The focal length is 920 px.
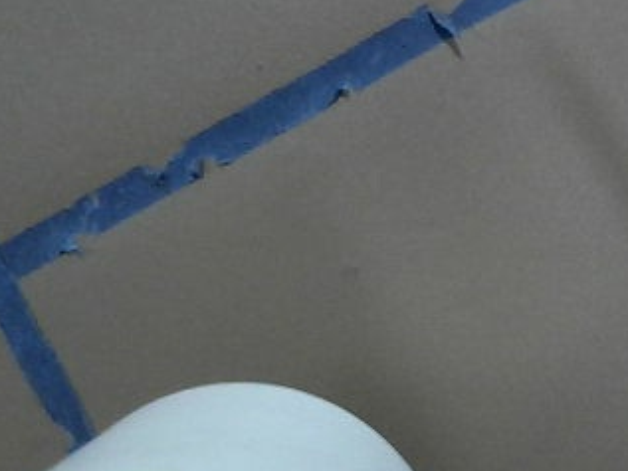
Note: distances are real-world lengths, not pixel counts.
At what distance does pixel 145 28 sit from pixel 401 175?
0.070m

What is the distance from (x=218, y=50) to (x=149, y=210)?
1.65 inches

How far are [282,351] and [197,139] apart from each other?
55 millimetres

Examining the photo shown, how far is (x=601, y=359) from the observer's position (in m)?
0.211

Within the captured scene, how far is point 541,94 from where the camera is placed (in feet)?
0.684

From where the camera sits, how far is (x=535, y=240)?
21.1 cm

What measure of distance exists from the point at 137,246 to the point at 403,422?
0.251 ft

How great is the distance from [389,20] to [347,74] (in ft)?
0.052

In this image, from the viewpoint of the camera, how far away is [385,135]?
214 millimetres

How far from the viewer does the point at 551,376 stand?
0.213m

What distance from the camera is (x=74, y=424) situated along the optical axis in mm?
231

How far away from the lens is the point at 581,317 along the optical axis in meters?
0.211

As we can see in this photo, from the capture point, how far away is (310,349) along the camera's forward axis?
22.0 centimetres

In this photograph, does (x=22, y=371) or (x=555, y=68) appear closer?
(x=555, y=68)

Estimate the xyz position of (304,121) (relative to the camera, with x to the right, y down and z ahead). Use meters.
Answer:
(-0.002, -0.027, 0.217)

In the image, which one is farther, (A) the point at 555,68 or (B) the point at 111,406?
(B) the point at 111,406

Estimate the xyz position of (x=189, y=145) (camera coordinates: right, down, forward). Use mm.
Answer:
(-30, -22, 221)

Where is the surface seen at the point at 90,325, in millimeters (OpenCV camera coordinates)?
(-54, 22, 228)

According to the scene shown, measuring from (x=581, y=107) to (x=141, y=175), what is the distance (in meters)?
0.105

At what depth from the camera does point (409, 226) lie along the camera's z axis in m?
0.215
